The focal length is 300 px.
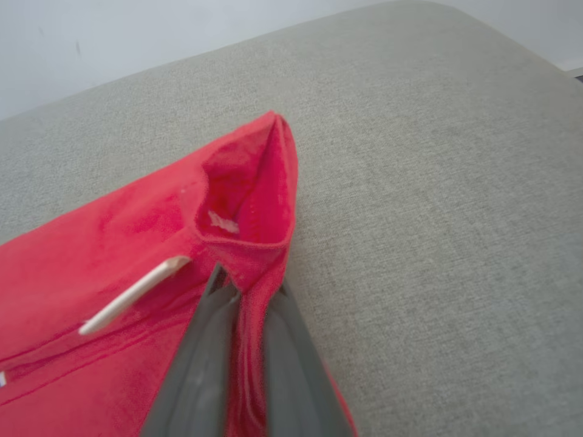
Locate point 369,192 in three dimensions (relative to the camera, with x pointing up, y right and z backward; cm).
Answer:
(1.3, 4.0, -15.9)

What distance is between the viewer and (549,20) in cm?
52.6

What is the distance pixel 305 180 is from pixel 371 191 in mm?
35

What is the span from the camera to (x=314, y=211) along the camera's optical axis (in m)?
0.15

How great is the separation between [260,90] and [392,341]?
0.619ft

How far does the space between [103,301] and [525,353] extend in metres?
0.17

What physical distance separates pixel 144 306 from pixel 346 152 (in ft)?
0.44

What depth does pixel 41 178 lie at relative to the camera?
186mm

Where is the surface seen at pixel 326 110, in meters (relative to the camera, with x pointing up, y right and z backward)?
(0.072, 0.023, -0.201)

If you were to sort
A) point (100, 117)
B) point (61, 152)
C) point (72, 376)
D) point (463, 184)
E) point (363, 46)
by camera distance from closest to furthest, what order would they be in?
point (72, 376), point (463, 184), point (61, 152), point (100, 117), point (363, 46)

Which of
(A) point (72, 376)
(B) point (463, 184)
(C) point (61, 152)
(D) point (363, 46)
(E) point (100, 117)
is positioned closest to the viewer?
(A) point (72, 376)

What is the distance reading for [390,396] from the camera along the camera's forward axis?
0.358 ft

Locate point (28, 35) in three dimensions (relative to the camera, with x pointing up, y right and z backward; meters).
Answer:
(0.244, -0.346, -0.343)

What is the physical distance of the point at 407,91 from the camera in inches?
8.17

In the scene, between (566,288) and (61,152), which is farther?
(61,152)

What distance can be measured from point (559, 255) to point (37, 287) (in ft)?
0.77

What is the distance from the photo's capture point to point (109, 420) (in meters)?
0.10

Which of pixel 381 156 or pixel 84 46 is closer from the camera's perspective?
pixel 381 156

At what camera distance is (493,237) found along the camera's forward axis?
0.14m

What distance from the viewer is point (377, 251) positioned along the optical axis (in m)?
0.14

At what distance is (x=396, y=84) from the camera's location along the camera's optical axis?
214 mm

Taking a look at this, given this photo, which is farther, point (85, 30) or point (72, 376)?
point (85, 30)

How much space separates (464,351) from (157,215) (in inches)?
5.62
